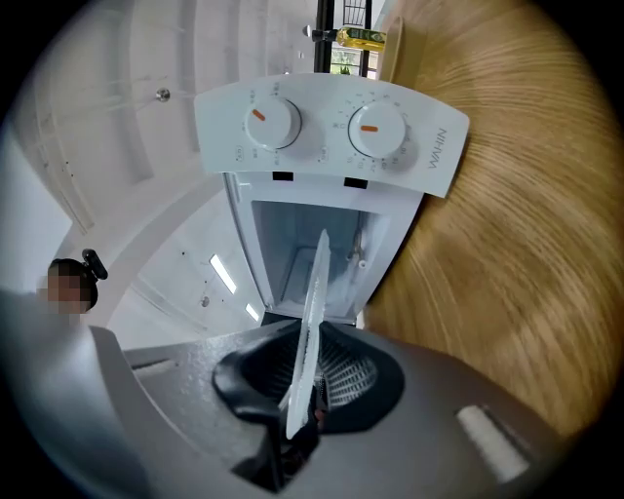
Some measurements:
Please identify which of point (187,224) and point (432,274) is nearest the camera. Point (432,274)
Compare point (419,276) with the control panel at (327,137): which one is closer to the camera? The control panel at (327,137)
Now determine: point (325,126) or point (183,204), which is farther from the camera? Point (183,204)
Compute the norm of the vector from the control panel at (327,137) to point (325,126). About 0.9 centimetres
